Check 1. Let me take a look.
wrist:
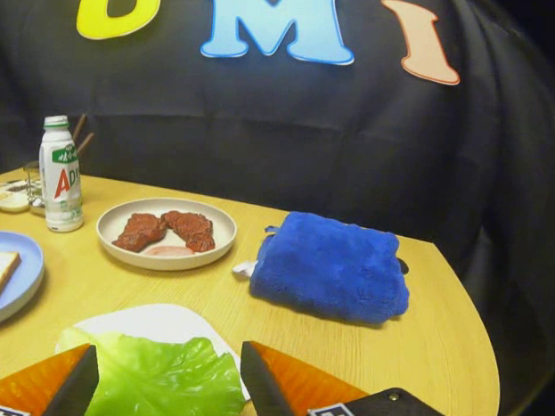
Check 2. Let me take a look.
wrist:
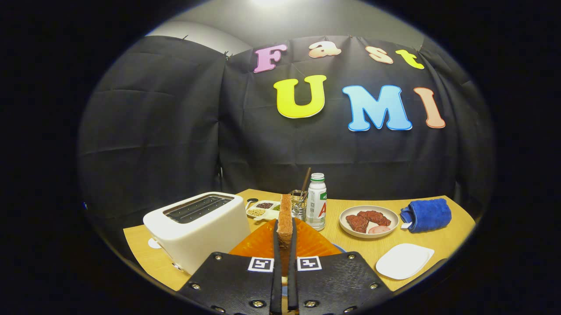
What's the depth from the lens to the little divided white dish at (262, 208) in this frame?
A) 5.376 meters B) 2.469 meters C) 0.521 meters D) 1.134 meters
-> C
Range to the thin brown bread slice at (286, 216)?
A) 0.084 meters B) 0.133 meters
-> B
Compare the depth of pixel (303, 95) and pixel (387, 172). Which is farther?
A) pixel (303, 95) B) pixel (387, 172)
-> A
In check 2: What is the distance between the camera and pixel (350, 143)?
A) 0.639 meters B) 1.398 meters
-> A
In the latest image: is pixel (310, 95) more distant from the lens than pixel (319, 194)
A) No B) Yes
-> B
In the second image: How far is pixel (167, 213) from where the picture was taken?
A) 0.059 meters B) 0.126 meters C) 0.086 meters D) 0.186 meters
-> D
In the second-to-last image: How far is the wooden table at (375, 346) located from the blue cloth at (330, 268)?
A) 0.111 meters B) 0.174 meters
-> A
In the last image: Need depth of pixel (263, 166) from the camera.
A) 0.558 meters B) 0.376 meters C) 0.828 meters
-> C
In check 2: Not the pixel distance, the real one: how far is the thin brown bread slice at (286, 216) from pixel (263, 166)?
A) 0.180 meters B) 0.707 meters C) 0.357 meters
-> B
